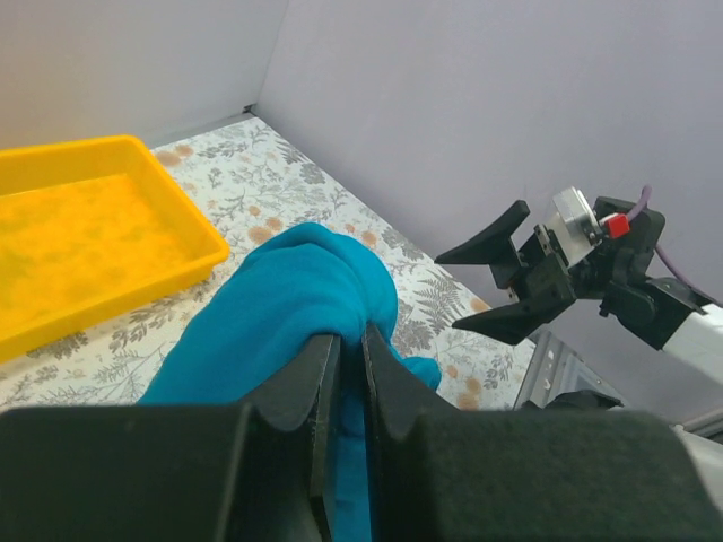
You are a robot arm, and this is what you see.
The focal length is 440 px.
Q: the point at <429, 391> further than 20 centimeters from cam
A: no
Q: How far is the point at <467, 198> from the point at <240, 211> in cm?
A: 39.8 centimeters
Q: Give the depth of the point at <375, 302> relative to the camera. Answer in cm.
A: 15.5 centimeters
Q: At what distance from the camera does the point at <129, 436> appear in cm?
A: 3.2 centimeters
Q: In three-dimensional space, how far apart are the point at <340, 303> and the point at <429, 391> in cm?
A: 5.6 centimeters
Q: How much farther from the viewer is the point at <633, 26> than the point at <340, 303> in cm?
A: 44.0 centimeters
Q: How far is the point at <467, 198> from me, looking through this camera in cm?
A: 79.8 centimeters
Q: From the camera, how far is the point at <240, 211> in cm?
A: 70.6 centimeters
